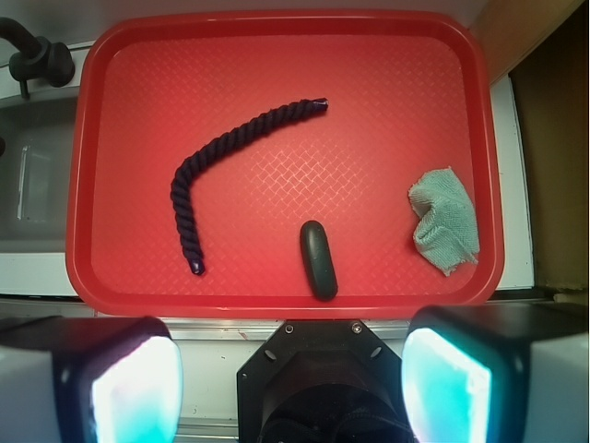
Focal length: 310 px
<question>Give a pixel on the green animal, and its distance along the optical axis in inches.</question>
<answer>I can't spot any green animal.</answer>
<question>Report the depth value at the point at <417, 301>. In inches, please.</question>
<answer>10.5 in</answer>
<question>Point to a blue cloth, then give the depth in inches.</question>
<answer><444, 222>, 10.1 in</answer>
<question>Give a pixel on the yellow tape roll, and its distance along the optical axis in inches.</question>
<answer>There isn't a yellow tape roll in this view.</answer>
